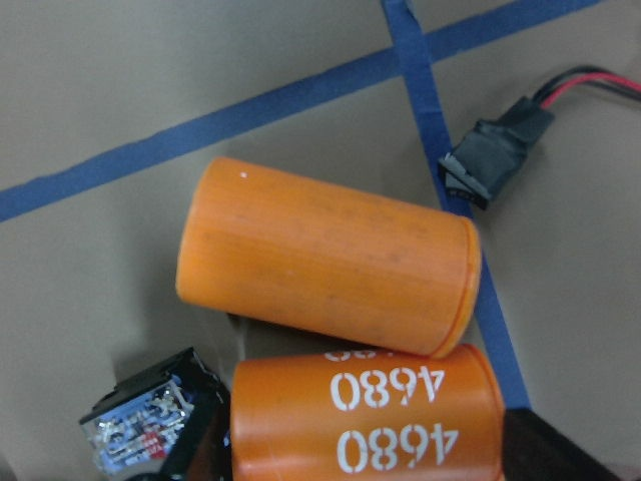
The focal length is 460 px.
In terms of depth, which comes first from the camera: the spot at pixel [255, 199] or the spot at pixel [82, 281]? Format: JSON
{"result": "spot at pixel [255, 199]"}

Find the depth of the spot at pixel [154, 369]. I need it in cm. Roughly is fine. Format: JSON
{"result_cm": 17}

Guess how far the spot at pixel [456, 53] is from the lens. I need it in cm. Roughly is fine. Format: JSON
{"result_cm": 16}

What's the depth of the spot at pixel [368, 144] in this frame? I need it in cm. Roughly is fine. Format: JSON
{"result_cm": 16}

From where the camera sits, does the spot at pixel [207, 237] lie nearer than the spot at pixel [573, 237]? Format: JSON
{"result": true}

